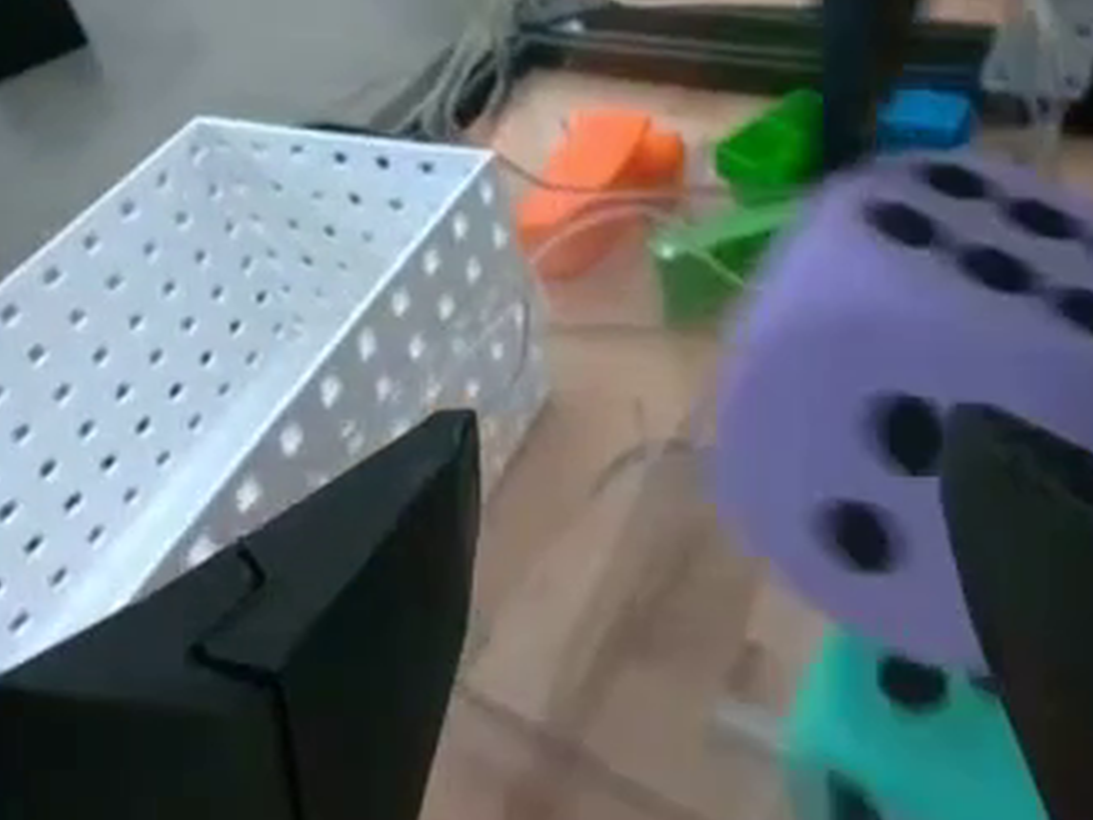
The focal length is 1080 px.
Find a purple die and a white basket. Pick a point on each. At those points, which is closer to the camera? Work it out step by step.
Purple die: at (961, 285), depth ≈ 18.9 cm
White basket: at (281, 298), depth ≈ 49.0 cm
Depths: 18.9 < 49.0
Closer: purple die
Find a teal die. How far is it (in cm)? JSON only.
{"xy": [911, 781], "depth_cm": 24.0}
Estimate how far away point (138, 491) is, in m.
0.435
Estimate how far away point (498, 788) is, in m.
0.335
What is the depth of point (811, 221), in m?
0.209
